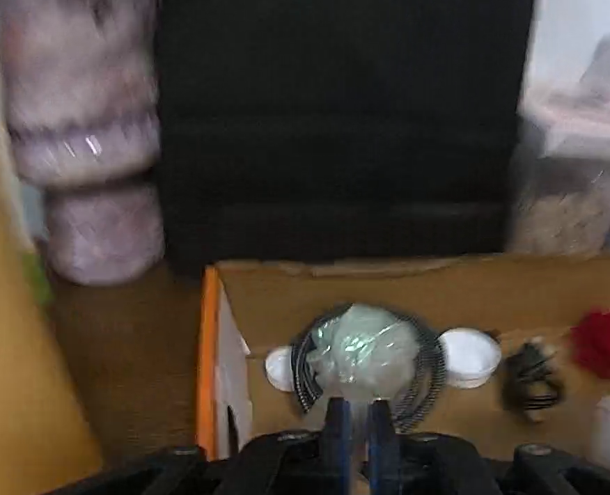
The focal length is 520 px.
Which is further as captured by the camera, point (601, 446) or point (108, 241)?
point (108, 241)

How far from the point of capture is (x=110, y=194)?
1.176ft

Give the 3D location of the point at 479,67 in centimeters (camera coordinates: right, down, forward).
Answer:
(11.6, -12.5, 32.6)

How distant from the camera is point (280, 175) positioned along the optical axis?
1.190 feet

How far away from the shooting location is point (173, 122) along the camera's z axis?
0.338 metres

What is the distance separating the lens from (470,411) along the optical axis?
0.284m

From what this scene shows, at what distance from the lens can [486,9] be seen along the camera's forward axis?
0.304 metres

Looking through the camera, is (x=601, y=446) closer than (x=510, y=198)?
Yes

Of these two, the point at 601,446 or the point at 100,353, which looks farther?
the point at 100,353

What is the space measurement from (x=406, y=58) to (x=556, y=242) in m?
0.203

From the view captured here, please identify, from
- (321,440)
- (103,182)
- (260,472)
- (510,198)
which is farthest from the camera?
(510,198)

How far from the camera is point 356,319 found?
0.276m

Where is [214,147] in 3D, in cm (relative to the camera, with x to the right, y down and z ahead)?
(-6.2, -6.9, 34.9)

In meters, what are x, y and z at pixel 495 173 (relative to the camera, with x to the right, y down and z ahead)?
(0.141, -0.058, 0.368)

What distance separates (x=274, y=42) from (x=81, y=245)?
206 millimetres

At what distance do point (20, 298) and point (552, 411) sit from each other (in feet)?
0.961

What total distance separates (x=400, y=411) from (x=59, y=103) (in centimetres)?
28.1

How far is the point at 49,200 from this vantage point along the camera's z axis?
0.358m

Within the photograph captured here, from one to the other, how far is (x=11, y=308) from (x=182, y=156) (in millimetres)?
209

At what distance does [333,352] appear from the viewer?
0.269 meters

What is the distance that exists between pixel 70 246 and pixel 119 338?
89mm

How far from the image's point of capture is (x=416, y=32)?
0.315 m

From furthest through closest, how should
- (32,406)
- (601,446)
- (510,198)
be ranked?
(510,198)
(601,446)
(32,406)
